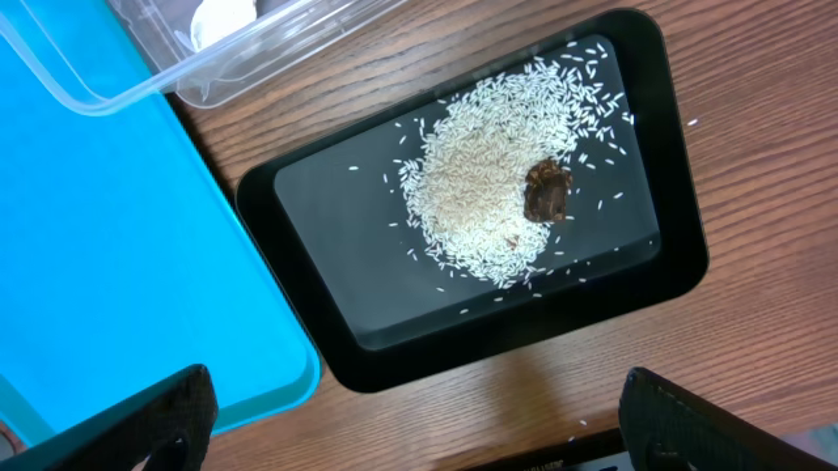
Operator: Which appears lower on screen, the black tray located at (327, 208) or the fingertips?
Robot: the fingertips
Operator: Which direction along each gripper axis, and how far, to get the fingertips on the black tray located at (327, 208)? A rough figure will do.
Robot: 7cm left, 4cm down, 22cm forward
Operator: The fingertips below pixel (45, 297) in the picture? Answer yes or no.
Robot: yes
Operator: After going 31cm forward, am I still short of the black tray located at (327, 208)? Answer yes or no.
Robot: no
